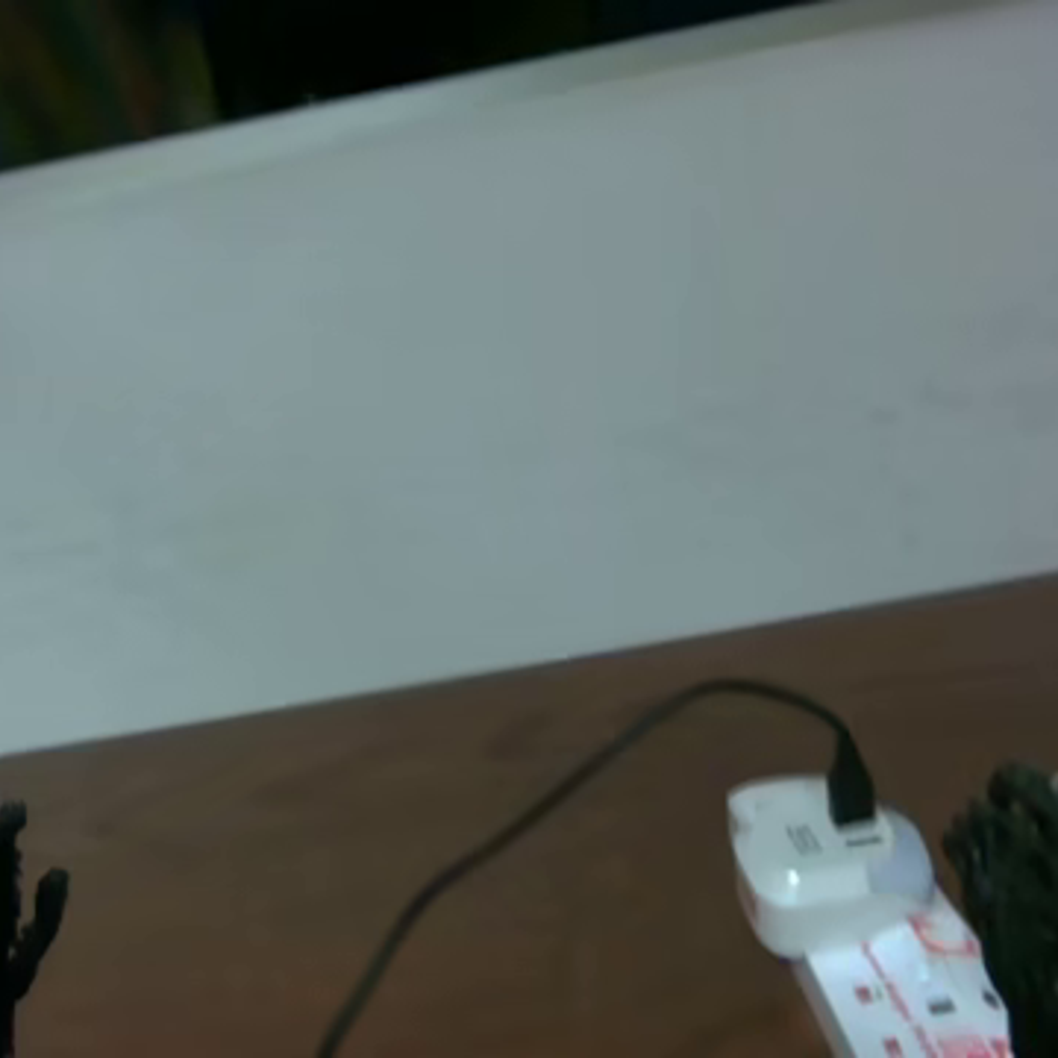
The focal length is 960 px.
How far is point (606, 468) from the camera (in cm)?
61.5
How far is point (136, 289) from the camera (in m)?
0.57
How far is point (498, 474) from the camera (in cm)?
61.5
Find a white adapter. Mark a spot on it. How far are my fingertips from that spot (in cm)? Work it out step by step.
Where the fingertips would meet: pixel (462, 875), depth ≈ 9.5 cm
White adapter: pixel (836, 880), depth ≈ 34.6 cm
Forward = object depth - fingertip depth = 34.6 - 9.5 = 25.1 cm
Right of the fingertips ≈ 13.6 cm
Down from the fingertips ≈ 9.4 cm
Total distance = √(forward² + right² + down²) = √(25.1² + 13.6² + 9.4²) = 30.1 cm
